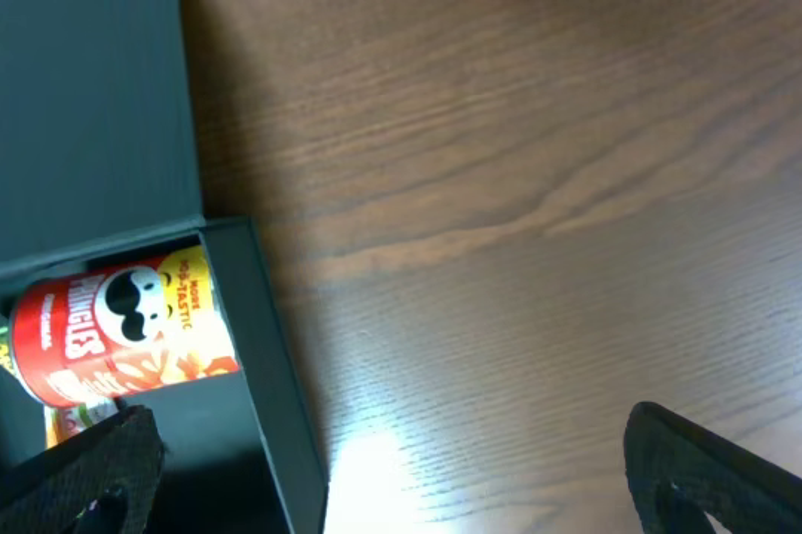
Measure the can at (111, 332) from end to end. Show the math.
Physical size ≈ 9.6 cm
Endpoints: (13, 356), (217, 308)
Size in the image = √((217 - 13)² + (356 - 308)²) = 210 px
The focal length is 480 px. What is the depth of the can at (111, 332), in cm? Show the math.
Distance from the camera = focal length × physical size / size in the image = 480 × 9.6 / 210 = 21.9 cm
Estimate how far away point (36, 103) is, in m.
0.221
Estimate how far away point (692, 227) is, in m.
0.291
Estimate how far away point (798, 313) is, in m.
0.301
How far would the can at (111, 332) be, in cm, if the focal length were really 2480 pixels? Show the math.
Distance from the camera = focal length × physical size / size in the image = 2480 × 9.6 / 210 = 113.4 cm
